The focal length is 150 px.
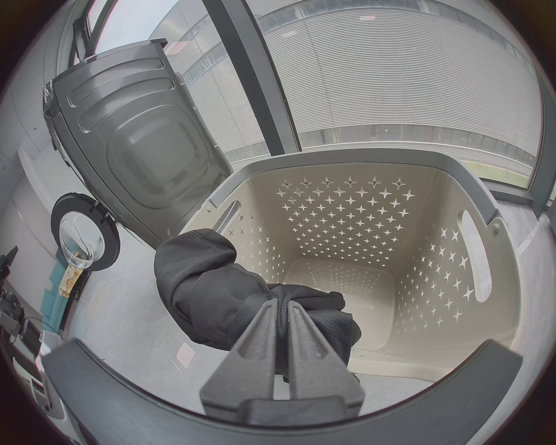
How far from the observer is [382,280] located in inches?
13.71

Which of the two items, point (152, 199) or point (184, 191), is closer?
point (152, 199)

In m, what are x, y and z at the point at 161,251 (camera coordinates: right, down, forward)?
(-0.142, 0.035, 0.153)

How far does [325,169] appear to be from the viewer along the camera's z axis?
24.8 cm

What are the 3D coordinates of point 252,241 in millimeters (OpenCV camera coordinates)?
(-57, 42, 335)

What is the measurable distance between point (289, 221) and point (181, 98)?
20.07 inches

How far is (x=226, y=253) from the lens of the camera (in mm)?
178

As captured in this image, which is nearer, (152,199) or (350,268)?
(152,199)

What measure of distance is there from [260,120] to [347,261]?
0.572m

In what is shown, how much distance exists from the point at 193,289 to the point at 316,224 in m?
0.299

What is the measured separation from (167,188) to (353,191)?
1.497ft

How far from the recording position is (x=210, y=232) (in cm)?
19.1

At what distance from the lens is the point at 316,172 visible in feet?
0.860

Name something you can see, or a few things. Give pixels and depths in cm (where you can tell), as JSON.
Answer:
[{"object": "dark garment", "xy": [209, 284], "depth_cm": 12.4}, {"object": "washing machine", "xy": [144, 133]}]

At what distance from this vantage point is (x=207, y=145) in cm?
45.5

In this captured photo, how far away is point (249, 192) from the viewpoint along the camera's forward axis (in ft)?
1.009

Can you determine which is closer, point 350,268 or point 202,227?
point 202,227

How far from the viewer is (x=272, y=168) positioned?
292mm
